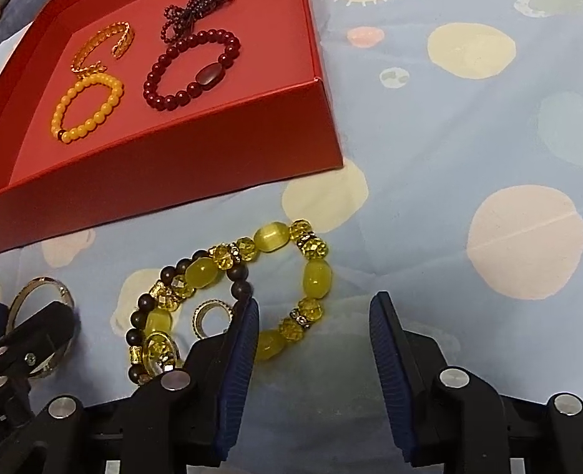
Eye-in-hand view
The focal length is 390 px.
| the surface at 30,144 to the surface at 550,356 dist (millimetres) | 336 |
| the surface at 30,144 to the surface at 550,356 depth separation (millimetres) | 136 |
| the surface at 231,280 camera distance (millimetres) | 150 |
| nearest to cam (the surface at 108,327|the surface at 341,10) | surface at 108,327 |
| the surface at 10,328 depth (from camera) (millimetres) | 179 |
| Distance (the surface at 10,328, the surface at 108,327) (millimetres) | 84 |
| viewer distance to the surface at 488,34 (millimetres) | 164 |
